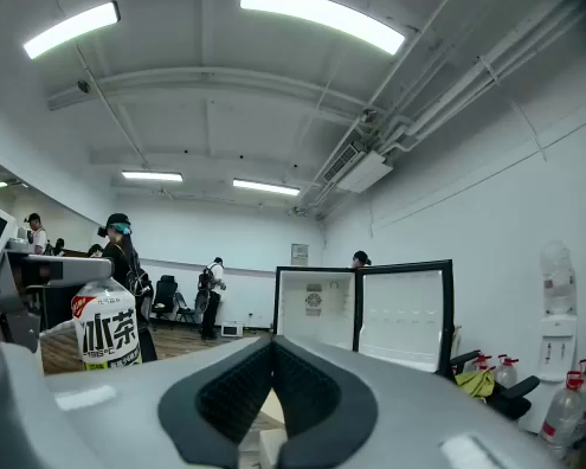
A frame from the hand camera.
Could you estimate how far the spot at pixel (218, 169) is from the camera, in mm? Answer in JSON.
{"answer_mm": 3500}
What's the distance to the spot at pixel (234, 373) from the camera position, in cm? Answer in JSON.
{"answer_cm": 6.4}
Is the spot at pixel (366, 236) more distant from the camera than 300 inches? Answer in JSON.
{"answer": false}
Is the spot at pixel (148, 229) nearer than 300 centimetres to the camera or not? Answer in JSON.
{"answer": false}
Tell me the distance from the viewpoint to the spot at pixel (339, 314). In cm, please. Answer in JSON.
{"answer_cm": 101.8}
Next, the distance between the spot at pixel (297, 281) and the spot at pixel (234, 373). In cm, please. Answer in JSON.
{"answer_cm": 105.9}
